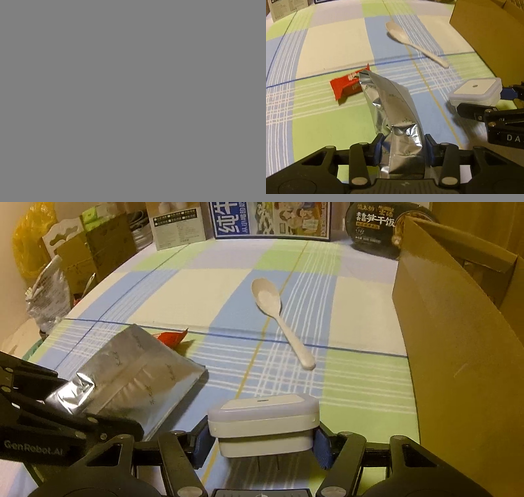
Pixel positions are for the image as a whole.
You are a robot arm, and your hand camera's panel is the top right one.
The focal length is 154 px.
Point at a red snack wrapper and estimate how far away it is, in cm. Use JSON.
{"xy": [346, 87], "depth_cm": 20.1}
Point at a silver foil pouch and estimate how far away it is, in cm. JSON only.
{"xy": [390, 104], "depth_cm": 12.8}
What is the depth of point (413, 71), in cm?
26.1
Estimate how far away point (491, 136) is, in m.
0.115
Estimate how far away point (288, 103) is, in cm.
18.8
